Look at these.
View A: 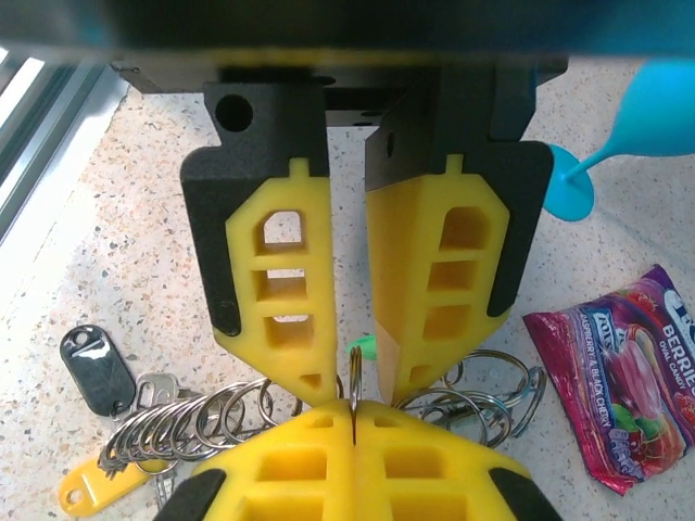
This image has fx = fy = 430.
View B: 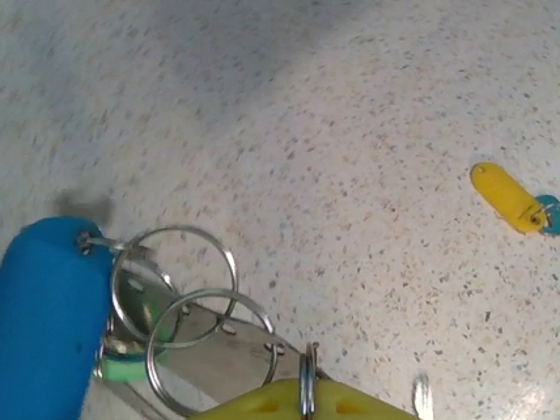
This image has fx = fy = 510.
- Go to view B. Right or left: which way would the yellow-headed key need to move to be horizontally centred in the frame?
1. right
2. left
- 2
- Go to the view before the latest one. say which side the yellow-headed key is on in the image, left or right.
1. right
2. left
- 2
